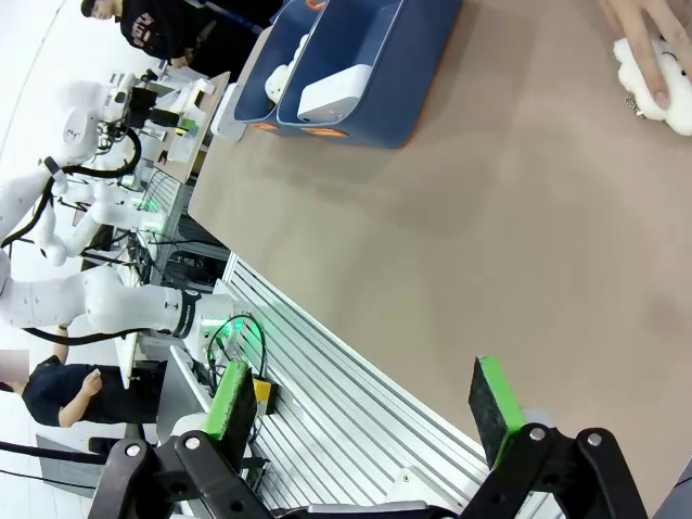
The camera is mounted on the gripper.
Locate a metal rail with one point. It may not be in the frame, in which case answer "not visible". [324, 390]
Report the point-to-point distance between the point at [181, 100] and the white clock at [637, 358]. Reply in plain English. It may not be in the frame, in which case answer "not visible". not visible
At which pixel can you see the basket, and how far away, in inches? It may not be in the frame, in which case answer "not visible". [417, 64], 16.5in
